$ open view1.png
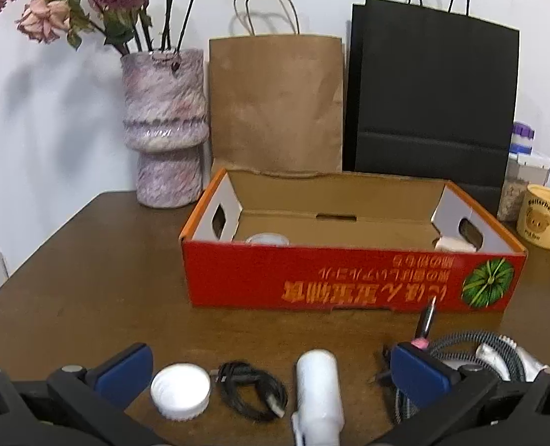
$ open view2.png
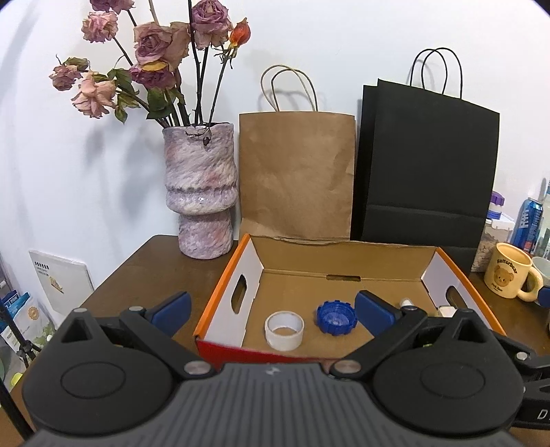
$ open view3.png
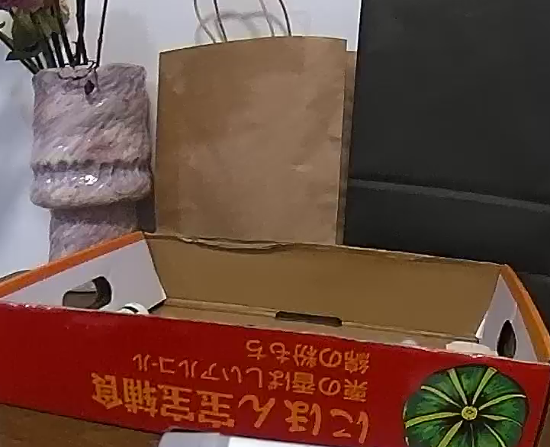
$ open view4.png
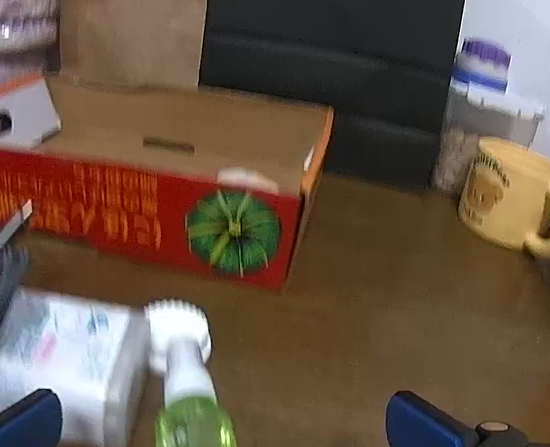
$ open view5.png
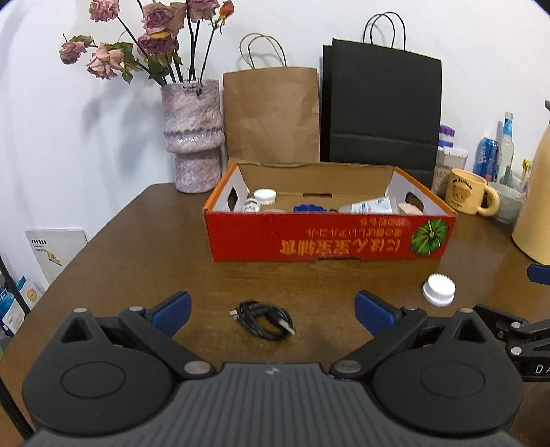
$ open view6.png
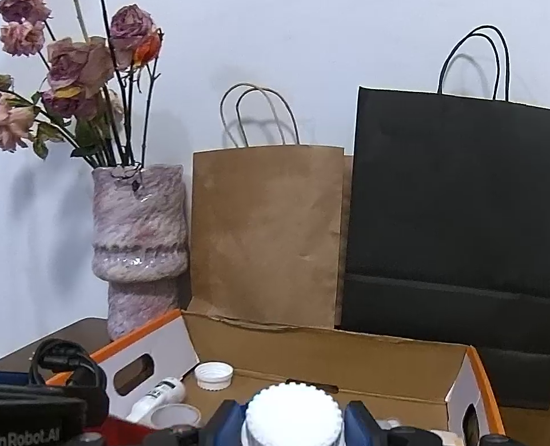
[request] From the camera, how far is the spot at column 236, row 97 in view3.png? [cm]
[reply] The spot at column 236, row 97 in view3.png has a depth from the camera of 57.3 centimetres.
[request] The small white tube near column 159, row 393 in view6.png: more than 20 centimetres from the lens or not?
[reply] Yes.
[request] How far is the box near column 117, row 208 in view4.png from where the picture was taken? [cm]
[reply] The box near column 117, row 208 in view4.png appears at a camera distance of 31.3 centimetres.
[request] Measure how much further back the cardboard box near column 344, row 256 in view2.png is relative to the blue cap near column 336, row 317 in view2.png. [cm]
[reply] The depth gap between the blue cap near column 336, row 317 in view2.png and the farther cardboard box near column 344, row 256 in view2.png is 10.0 centimetres.
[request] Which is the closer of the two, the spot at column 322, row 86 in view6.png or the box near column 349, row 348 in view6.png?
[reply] Depth-wise, of the spot at column 322, row 86 in view6.png and the box near column 349, row 348 in view6.png, the nearer is the box near column 349, row 348 in view6.png.
